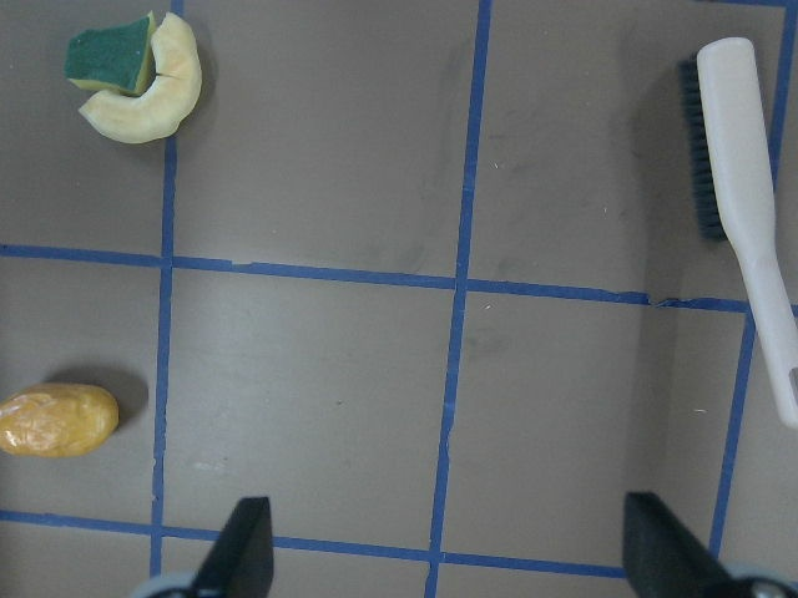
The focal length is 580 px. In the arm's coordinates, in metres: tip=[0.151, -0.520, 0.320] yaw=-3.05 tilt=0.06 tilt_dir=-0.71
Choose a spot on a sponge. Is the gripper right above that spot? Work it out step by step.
Sponge: at (106, 59)
Where the gripper would land: (432, 347)
Error right in the picture ~ -0.245 m
Error up in the picture ~ 0.229 m
Picture right, in the arm's axes = (cos(yaw), sin(yaw)) = (cos(-3.05), sin(-3.05)) = (-0.996, -0.091)
Picture up, in the arm's axes = (-sin(yaw), cos(yaw)) = (0.091, -0.996)
Move = error right * picture right + error up * picture up = -0.245 * (-0.996, -0.091) + 0.229 * (0.091, -0.996) = (0.265, -0.206) m
Goal = tip + move = (0.151, -0.520) + (0.265, -0.206) = (0.416, -0.726) m
Distance to move = sqrt(0.265**2 + (-0.206)**2) = 0.336 m
Lined up (within 0.02 m)? 0.336 >= 0.02, so no
